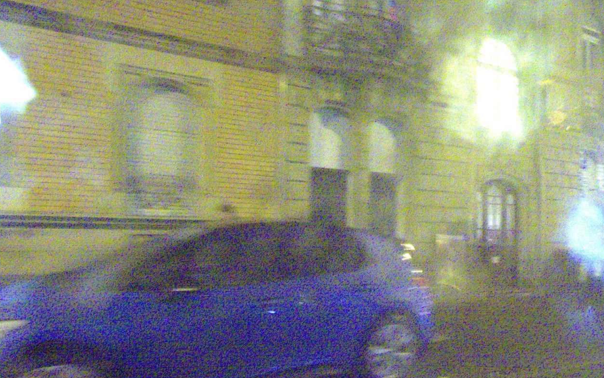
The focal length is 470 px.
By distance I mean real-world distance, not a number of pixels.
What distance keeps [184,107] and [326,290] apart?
476 cm

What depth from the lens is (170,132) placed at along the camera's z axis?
770 cm

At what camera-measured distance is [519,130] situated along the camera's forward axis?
11013 millimetres

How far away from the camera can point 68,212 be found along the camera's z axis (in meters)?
6.70

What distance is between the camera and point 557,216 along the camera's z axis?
11.1 metres

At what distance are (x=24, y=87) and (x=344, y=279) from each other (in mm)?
5127

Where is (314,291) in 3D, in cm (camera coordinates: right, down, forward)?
(12, 85, 403)

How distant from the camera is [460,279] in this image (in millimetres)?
9584

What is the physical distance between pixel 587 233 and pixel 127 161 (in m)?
10.3

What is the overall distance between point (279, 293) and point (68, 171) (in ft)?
14.3

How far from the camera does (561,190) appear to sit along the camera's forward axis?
11.3 metres

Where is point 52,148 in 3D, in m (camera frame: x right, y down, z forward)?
(-3.33, -0.50, 6.83)

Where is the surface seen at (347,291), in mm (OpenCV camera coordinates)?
(408, 888, 4187)

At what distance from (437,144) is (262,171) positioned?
12.6ft

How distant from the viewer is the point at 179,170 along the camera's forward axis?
772cm

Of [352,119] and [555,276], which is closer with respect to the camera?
[352,119]

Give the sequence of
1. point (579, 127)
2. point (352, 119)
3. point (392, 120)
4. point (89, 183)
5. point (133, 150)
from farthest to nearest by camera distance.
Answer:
point (579, 127) > point (392, 120) > point (352, 119) > point (133, 150) > point (89, 183)

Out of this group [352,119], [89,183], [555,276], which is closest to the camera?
[89,183]

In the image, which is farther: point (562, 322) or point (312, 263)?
point (562, 322)

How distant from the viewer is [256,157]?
8.03 metres

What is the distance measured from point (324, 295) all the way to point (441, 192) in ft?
20.6

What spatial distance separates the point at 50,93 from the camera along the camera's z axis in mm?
6883

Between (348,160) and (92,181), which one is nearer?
(92,181)
